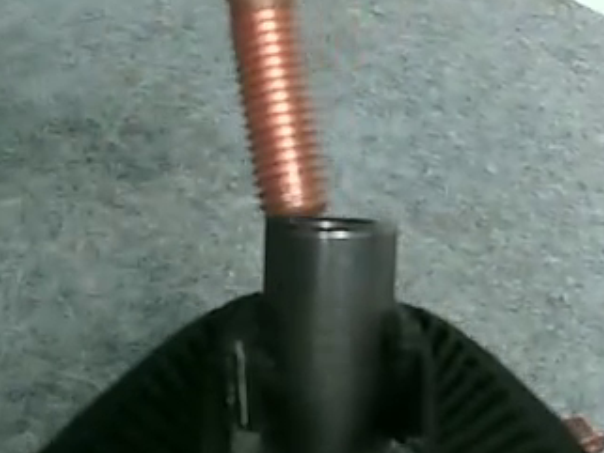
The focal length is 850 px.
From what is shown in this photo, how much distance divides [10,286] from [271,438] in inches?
6.49

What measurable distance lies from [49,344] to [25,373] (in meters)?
0.011

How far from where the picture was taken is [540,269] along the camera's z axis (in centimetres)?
29.8

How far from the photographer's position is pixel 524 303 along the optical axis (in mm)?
285

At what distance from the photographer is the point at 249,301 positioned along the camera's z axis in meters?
0.127

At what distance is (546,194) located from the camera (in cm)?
33.1

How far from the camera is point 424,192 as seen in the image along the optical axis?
1.053 feet

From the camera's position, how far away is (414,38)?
40.9cm

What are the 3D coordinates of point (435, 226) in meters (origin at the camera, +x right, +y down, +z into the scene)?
(0.049, 0.000, 0.308)

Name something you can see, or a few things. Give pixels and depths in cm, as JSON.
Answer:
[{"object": "dark sleeve", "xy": [330, 269], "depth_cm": 11.5}]

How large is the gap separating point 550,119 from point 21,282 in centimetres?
23.2

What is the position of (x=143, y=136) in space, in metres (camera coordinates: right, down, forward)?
(-0.059, -0.034, 0.323)

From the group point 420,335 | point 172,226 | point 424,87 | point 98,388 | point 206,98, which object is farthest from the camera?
point 424,87

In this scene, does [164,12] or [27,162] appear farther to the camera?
[164,12]

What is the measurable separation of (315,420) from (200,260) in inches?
6.62

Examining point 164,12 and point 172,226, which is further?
point 164,12

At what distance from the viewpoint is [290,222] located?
11.7cm

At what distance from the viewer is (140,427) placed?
0.327 ft
